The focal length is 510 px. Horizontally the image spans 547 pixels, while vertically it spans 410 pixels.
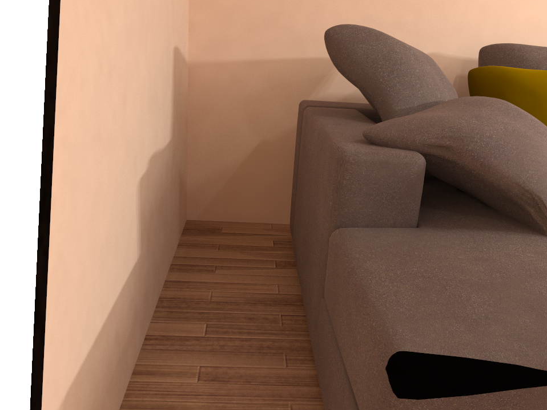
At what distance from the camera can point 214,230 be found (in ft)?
9.31

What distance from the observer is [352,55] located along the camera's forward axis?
1.89m

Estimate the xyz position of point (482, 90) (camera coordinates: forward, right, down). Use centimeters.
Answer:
(220, 91, -50)

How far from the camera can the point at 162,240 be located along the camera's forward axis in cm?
210

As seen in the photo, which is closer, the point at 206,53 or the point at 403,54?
the point at 403,54

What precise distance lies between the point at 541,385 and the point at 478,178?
1.79 feet

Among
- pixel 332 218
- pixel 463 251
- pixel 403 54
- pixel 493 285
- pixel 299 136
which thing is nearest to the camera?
pixel 493 285

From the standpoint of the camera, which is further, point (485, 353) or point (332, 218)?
point (332, 218)

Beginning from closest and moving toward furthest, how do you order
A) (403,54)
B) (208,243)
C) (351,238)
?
(351,238) < (403,54) < (208,243)

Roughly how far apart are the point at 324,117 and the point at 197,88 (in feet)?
3.30

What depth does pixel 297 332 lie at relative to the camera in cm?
190

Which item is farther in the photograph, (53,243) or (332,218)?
(332,218)

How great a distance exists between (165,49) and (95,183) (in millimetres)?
998

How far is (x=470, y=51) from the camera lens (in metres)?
2.73

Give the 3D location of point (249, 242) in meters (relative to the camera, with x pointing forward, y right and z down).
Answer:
(2.70, -0.13, 0.20)

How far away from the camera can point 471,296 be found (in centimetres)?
104

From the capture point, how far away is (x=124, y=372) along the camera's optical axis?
1.51 meters

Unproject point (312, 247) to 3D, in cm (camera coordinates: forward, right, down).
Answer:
(179, 14, 15)

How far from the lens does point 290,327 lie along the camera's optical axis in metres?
1.93

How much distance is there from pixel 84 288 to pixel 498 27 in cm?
254

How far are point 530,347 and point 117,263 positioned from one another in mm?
987

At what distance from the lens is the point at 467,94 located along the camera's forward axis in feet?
9.19

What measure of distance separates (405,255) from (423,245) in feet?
0.29
